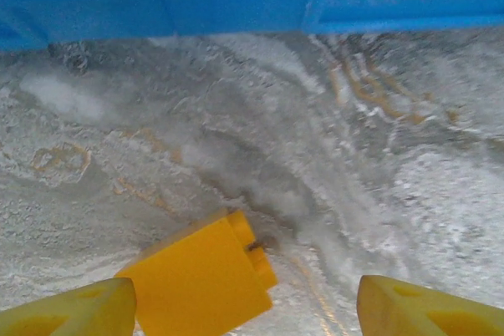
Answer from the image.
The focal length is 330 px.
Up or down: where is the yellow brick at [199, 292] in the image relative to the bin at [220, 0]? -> down
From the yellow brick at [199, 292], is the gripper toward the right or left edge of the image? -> right
